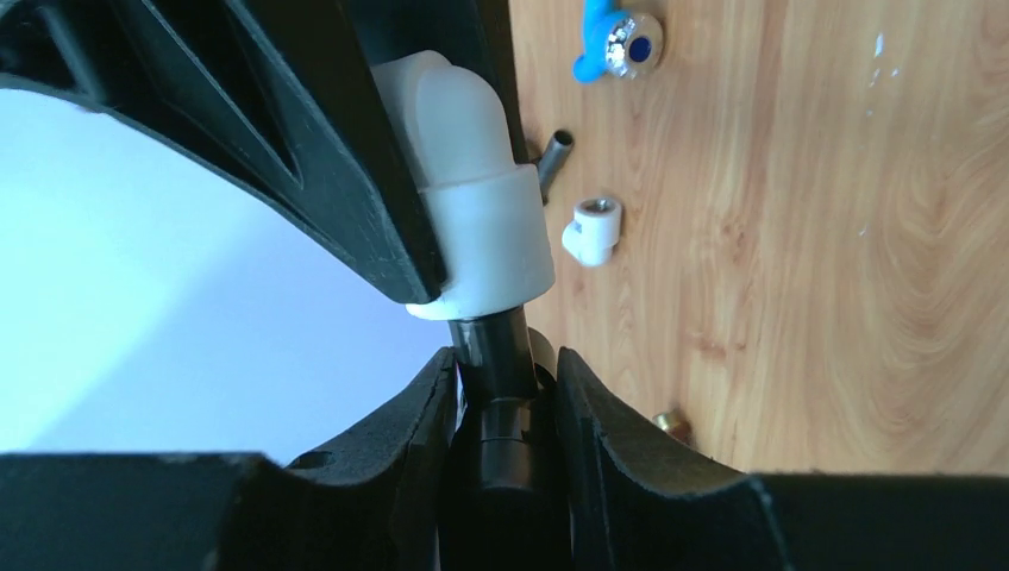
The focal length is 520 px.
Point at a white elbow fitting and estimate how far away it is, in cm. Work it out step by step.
Location: (590, 237)
Endpoints: (579, 260), (609, 198)
Size in the image = √((609 - 579)² + (260 - 198)²) = 69 px
Real size ≈ 5.6 cm
Depth = focal length · real size / size in the image = 520 · 5.6 / 69 = 42.2 cm
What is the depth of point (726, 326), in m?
0.341
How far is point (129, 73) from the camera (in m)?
0.108
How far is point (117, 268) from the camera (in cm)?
59.2
